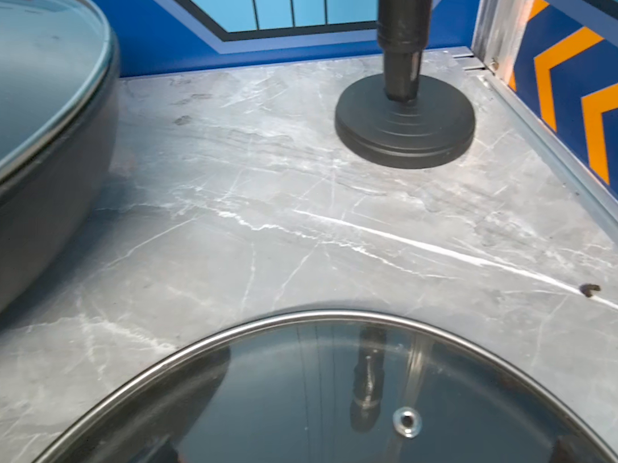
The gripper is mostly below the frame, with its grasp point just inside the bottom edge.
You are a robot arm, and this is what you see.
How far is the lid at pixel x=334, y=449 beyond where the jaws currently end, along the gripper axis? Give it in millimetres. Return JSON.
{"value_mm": 41}
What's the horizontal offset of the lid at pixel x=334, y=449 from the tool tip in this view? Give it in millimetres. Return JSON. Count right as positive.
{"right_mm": -12}
